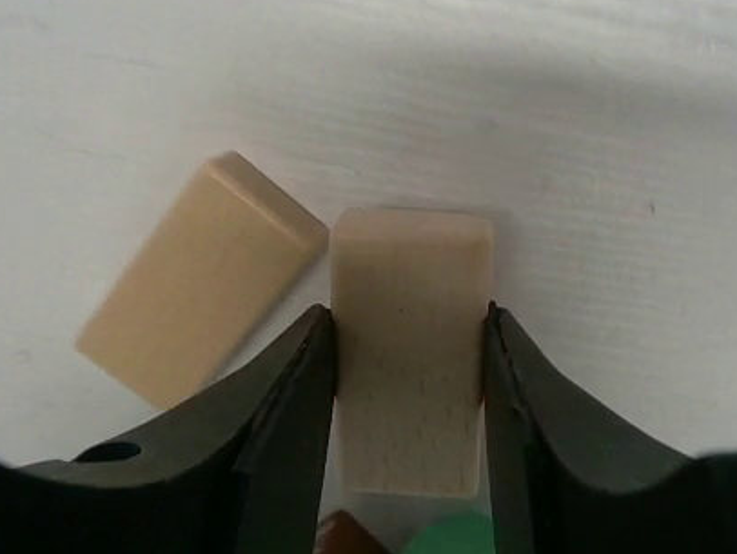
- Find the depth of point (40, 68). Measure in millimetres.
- Depth: 170 mm.
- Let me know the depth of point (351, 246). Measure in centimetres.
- Its depth is about 13.7 cm.
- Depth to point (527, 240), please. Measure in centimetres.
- It's about 16.2 cm away.
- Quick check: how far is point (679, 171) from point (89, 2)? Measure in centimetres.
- roughly 13.7 cm
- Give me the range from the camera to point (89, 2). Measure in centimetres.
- The camera is 16.3 cm from point (89, 2).
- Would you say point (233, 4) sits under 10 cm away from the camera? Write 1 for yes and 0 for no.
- 0
